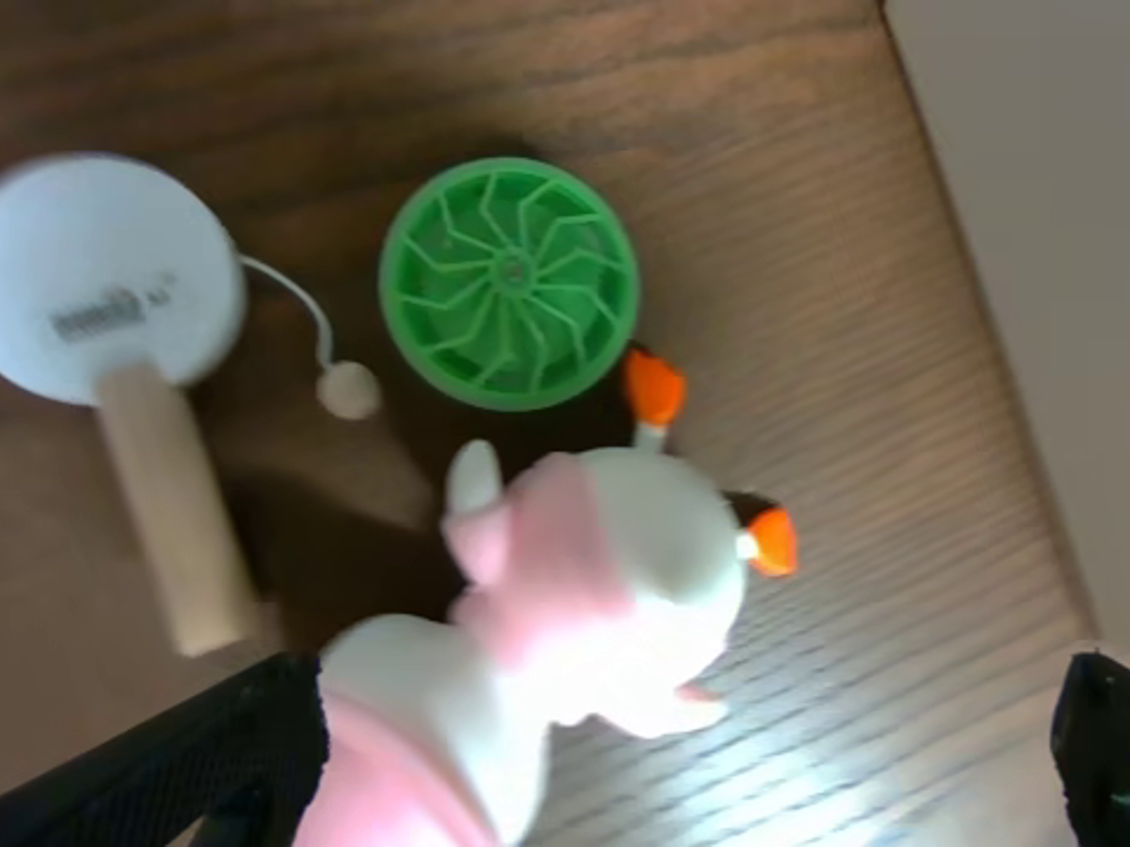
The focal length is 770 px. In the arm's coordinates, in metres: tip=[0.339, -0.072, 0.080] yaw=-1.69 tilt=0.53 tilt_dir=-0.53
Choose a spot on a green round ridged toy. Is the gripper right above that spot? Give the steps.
Green round ridged toy: pixel (509, 259)
Going straight down, the gripper lands at: (615, 616)
Offset right in the picture ≈ -0.020 m
Offset up in the picture ≈ 0.068 m
Picture right, in the arm's axes = (cos(yaw), sin(yaw)) = (cos(-1.69), sin(-1.69)) = (-0.119, -0.993)
Picture up, in the arm's axes = (-sin(yaw), cos(yaw)) = (0.993, -0.119)
Move = offset right * picture right + offset up * picture up = -0.020 * (-0.119, -0.993) + 0.068 * (0.993, -0.119) = (0.070, 0.012) m
New position = tip + move = (0.339, -0.072) + (0.070, 0.012) = (0.409, -0.060) m
Length of the move = sqrt(0.070^2 + 0.012^2) = 0.071 m
Lined up (within 0.02 m)? 0.071 >= 0.02, so no
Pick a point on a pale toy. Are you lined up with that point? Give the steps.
Pale toy: pixel (603, 551)
Going straight down, the gripper lands at: (615, 616)
Offset right in the picture ≈ -0.002 m
Offset up in the picture ≈ 0.012 m
Picture right, in the arm's axes = (cos(yaw), sin(yaw)) = (cos(-1.69), sin(-1.69)) = (-0.119, -0.993)
Picture up, in the arm's axes = (-sin(yaw), cos(yaw)) = (0.993, -0.119)
Move = offset right * picture right + offset up * picture up = -0.002 * (-0.119, -0.993) + 0.012 * (0.993, -0.119) = (0.012, 0.001) m
New position = tip + move = (0.339, -0.072) + (0.012, 0.001) = (0.351, -0.071) m
Length of the move = sqrt(0.012^2 + 0.001^2) = 0.012 m
Lined up (within 0.02 m)? 0.012 < 0.02, so yes
